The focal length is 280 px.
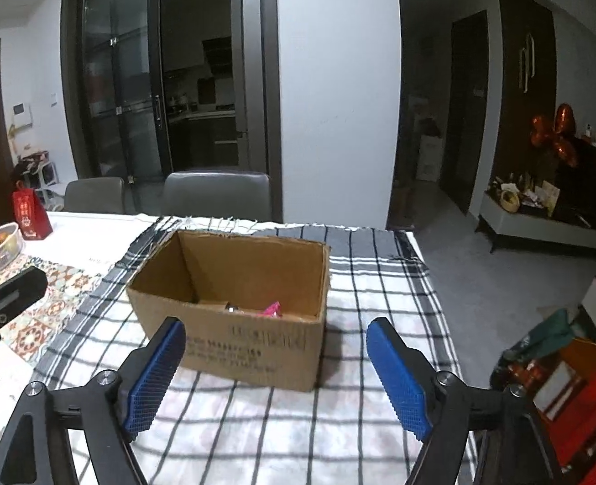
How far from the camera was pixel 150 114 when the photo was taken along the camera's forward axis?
147.2 centimetres

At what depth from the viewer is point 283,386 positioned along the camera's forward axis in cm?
33.8

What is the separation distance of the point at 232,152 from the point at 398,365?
3626mm

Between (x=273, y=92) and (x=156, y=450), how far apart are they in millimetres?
1432

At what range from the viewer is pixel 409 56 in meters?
2.803

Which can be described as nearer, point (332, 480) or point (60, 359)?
point (332, 480)

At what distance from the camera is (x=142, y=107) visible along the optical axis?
1446 mm

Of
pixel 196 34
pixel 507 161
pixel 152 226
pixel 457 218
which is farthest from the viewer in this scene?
pixel 196 34

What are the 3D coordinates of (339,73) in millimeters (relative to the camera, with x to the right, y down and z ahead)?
(213, -807, 1173)

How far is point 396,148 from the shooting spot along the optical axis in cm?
133.7

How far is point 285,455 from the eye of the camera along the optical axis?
0.869 ft

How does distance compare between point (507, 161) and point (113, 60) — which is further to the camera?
point (507, 161)

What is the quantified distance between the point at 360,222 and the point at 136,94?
1615mm

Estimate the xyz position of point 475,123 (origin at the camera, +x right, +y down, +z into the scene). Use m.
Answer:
(1.799, -1.166, 2.220)

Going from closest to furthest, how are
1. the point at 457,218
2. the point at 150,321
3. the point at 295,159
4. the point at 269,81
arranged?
the point at 150,321 < the point at 269,81 < the point at 295,159 < the point at 457,218

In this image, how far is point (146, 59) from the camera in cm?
127.0

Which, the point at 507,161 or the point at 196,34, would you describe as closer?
the point at 507,161

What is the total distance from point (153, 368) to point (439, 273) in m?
1.933

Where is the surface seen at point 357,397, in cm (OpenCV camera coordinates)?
(8.4, 21.0, 33.7)

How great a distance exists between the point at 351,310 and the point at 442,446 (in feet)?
1.431

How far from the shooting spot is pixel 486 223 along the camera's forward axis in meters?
2.137

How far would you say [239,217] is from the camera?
2.638 feet

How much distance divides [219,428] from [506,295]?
1939mm
